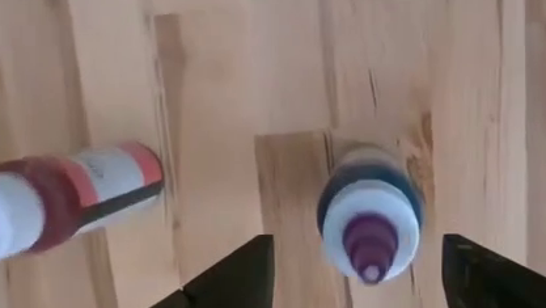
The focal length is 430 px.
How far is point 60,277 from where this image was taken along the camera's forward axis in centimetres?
24.8

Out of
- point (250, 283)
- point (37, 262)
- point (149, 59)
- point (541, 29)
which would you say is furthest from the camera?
point (37, 262)

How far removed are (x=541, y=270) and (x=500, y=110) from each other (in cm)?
8.0

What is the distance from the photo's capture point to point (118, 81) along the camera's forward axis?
0.228m

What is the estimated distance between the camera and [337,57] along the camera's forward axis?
0.205 m

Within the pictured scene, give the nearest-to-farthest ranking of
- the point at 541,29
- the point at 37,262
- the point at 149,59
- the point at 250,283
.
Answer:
the point at 250,283 < the point at 541,29 < the point at 149,59 < the point at 37,262

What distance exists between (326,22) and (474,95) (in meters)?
0.078

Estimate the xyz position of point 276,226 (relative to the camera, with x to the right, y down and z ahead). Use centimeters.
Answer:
(0.3, 3.7, 21.9)

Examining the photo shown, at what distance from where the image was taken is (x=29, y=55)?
237mm

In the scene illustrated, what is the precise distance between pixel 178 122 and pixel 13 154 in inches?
3.76

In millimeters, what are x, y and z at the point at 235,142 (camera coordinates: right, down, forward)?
(-18, -6, 219)

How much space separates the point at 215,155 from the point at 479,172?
132 millimetres

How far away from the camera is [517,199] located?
18.8cm

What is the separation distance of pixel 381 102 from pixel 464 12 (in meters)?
0.055

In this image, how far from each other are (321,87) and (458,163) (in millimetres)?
76

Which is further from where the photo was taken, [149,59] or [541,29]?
[149,59]

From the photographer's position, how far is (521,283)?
6.9cm

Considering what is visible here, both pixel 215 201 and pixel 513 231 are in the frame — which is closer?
pixel 513 231

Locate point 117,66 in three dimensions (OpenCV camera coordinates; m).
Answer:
(-0.078, -0.044, 0.228)

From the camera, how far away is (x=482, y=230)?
19.5 centimetres

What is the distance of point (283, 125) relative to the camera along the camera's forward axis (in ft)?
0.700

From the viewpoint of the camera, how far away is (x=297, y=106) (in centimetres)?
21.1

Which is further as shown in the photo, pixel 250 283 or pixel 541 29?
pixel 541 29
